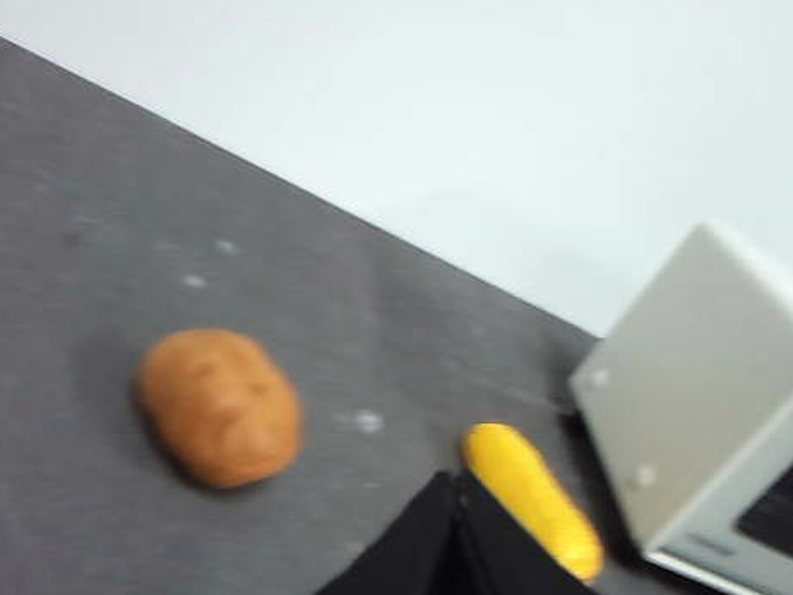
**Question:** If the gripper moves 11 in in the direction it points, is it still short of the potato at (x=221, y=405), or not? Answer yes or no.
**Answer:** no

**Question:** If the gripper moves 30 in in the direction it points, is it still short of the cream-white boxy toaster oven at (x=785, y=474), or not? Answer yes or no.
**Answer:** no

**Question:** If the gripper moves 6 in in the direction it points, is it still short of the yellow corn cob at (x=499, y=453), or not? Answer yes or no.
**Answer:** yes

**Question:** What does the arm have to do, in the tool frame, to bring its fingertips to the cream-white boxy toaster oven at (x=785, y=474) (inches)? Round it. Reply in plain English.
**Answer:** Measured from the fingertips in the gripper's frame, the cream-white boxy toaster oven at (x=785, y=474) lies 8 in right, 7 in down and 12 in forward.

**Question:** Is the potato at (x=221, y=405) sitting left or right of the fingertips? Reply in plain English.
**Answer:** To center on the potato at (x=221, y=405), the arm must translate left.

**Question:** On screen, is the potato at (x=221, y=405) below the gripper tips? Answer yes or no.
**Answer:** No.

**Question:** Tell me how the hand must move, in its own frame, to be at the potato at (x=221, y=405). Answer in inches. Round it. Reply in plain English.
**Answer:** The TCP reaches the potato at (x=221, y=405) after a tool-frame translation of 4 in left, 3 in down and 8 in forward.

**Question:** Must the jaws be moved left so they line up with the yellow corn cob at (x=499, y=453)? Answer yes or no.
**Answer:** no

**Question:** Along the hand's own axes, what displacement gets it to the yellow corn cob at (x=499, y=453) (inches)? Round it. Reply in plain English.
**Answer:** The hand-frame displacement from the fingertips to the yellow corn cob at (x=499, y=453) is 1 in right, 7 in down and 13 in forward.

